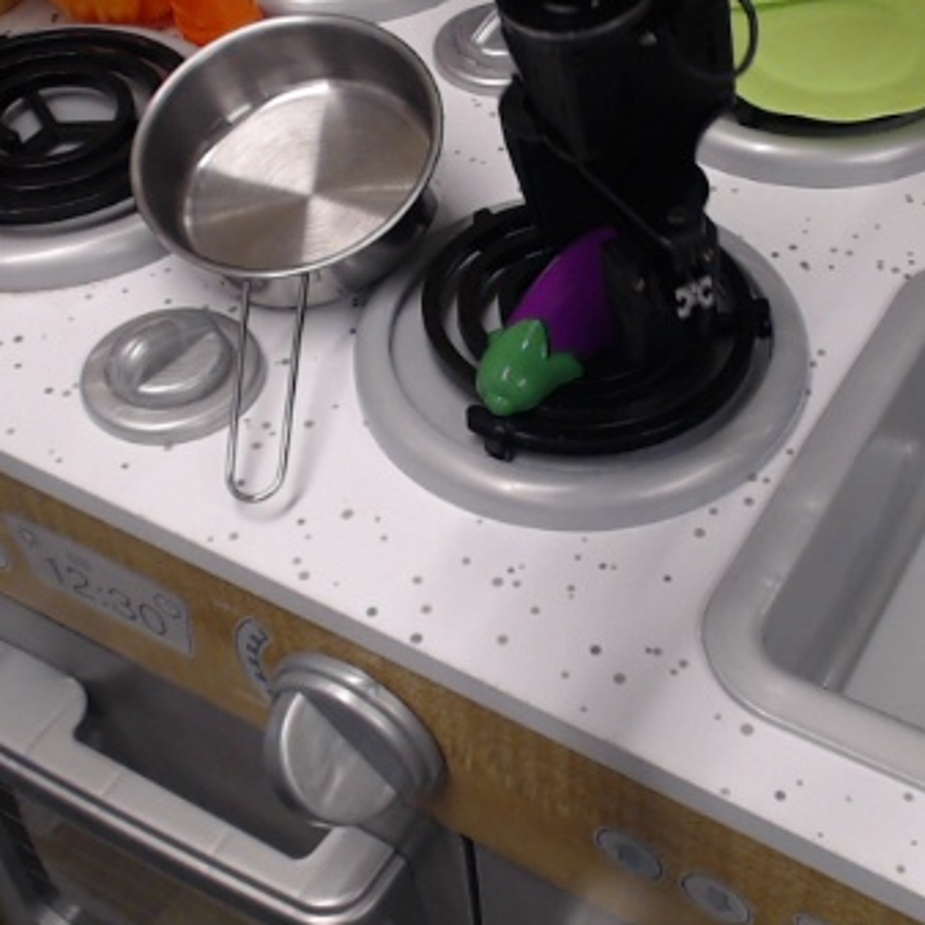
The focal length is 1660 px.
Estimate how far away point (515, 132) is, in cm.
46.2
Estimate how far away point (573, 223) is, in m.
0.49
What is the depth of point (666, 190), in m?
0.41
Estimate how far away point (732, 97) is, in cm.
43.0
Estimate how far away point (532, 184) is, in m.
0.48
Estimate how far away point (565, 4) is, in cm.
39.2
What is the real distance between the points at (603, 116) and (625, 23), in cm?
3.0
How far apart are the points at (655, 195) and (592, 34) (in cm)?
4.5
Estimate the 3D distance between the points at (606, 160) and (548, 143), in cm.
1.9
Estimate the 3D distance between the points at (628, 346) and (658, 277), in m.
0.03
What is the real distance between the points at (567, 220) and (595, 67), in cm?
9.5
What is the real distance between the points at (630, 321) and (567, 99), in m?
0.06
